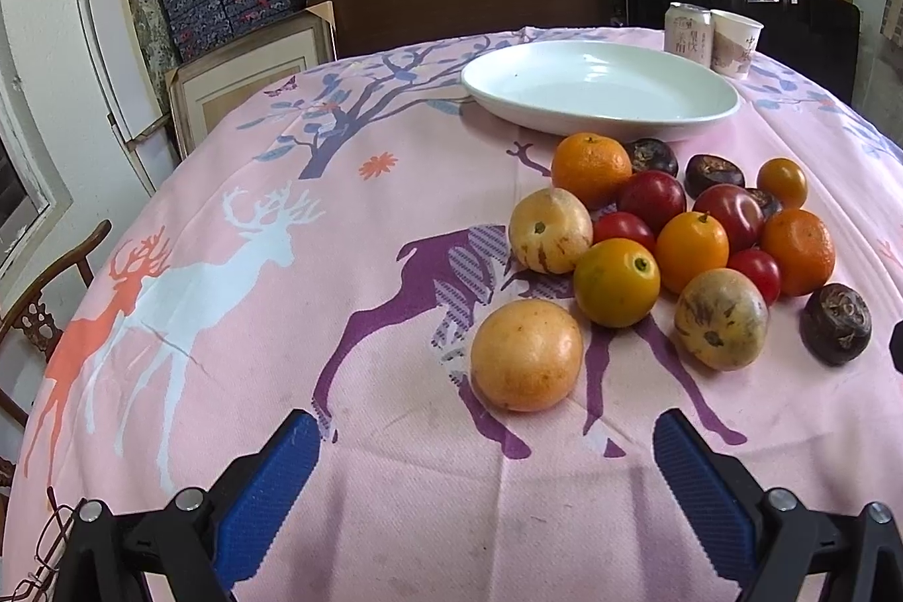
If both were the same real size, which would look bigger in the photo: the tan fruit @ <525, 355> or the large orange @ <592, 167>?
the tan fruit
With view-space z negative in front of the camera, would the large orange @ <592, 167> or the tan fruit @ <525, 355> have a z of greater magnitude? Answer the tan fruit @ <525, 355> or the large orange @ <592, 167>.
the large orange
Going by the picture, should the white plate @ <621, 93> be shifted right or left to make it less off-centre?
left
Which is nearer to bumping into the bottom border of the picture: the large orange @ <592, 167> or the tan fruit @ <525, 355>?
the tan fruit
Looking from the bottom of the picture upward, is the large orange @ <592, 167> seen earlier than the tan fruit @ <525, 355>?
no
